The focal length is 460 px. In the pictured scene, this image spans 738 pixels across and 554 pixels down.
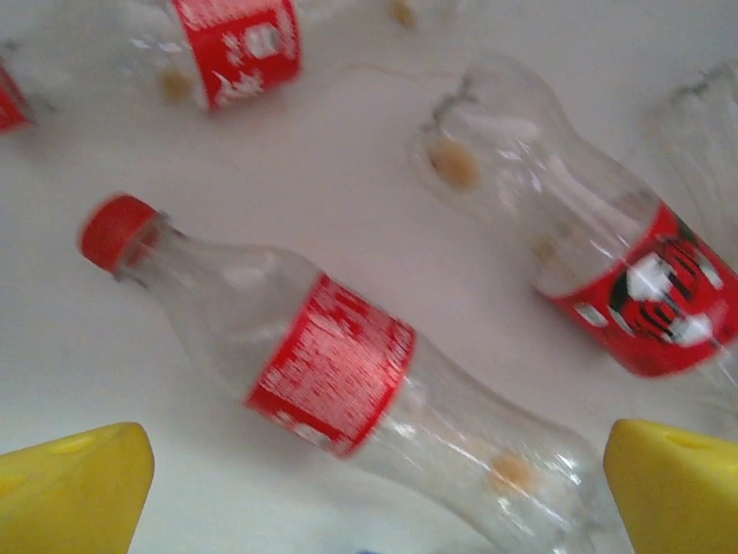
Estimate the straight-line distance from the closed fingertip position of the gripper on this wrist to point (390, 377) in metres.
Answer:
0.07

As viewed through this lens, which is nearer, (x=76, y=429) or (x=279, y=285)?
(x=279, y=285)

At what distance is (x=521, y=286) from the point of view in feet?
0.83

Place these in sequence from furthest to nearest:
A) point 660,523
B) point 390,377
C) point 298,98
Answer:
1. point 298,98
2. point 390,377
3. point 660,523

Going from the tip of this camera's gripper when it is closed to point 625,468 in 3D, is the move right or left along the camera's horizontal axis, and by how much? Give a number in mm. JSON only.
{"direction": "right", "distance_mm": 48}

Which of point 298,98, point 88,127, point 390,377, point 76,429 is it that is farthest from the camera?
point 298,98

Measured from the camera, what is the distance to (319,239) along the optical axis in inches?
8.98

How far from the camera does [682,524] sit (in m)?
0.07

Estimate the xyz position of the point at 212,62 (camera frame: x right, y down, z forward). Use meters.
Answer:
(-0.062, -0.085, 0.179)

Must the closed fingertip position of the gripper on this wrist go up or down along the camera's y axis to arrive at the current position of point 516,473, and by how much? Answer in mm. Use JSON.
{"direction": "down", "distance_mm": 46}

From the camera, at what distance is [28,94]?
0.17 m

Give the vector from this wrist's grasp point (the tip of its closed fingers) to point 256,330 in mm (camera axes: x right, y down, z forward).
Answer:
(-41, -16, 65)

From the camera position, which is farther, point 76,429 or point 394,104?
point 394,104

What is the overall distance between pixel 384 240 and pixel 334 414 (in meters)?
0.10

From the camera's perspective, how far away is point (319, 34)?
24.7 cm

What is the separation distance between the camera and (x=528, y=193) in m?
0.21

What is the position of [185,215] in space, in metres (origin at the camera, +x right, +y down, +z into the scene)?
(-0.087, -0.029, 0.214)

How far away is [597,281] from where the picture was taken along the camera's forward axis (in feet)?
0.66

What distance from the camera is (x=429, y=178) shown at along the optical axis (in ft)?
0.82

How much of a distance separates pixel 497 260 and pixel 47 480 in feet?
0.73

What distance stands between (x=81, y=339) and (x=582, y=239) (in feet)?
0.74

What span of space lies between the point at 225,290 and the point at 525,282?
16.6 centimetres

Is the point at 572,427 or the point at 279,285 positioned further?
the point at 572,427

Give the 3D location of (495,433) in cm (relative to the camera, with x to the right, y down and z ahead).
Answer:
(5.0, 6.2, 17.9)

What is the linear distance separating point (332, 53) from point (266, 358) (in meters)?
0.18

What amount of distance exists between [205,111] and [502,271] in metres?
0.18

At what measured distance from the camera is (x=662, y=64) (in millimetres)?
309
